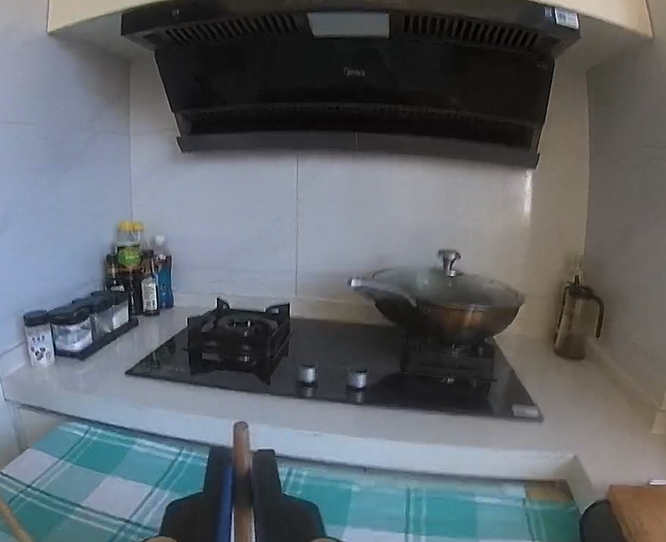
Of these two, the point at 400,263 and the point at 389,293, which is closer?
the point at 389,293

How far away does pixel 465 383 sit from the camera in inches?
31.67

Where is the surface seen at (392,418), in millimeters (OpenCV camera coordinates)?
(99, 226, 669)

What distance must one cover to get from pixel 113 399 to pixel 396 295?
489 millimetres

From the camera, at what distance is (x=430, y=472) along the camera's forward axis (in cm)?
60.3

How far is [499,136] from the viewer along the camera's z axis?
0.97m

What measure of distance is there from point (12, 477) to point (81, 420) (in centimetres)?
18.9

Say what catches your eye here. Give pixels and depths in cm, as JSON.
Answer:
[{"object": "checked cloth", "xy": [429, 537], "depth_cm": 48.0}]

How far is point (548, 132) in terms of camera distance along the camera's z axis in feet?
3.46

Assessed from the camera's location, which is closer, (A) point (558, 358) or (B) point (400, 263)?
(A) point (558, 358)

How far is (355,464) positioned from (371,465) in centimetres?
2.4

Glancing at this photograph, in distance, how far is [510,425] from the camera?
2.169ft

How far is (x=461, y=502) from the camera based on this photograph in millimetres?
546

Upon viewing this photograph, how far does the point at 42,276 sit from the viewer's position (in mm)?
810

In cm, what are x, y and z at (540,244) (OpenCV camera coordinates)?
(55.8, -8.6, 110.5)

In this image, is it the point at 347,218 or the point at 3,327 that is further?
the point at 347,218

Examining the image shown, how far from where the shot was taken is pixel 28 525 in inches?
15.60

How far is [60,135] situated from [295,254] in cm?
66.1
